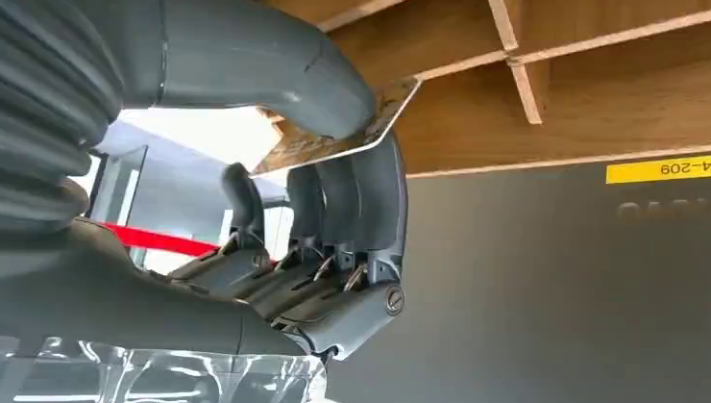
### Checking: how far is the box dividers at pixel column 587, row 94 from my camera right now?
Roughly 11.8 centimeters.

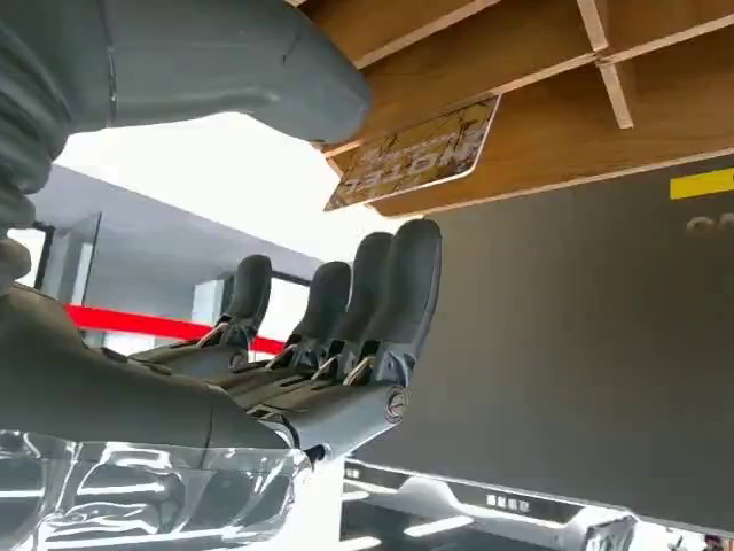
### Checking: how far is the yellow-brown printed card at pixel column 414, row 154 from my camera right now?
Roughly 14.4 centimeters.

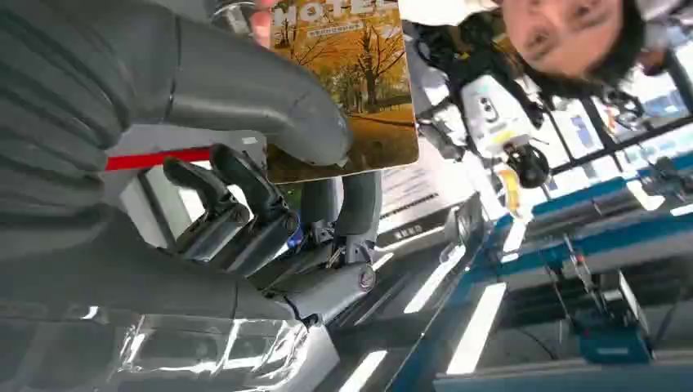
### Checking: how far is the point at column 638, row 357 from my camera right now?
Roughly 114.0 centimeters.

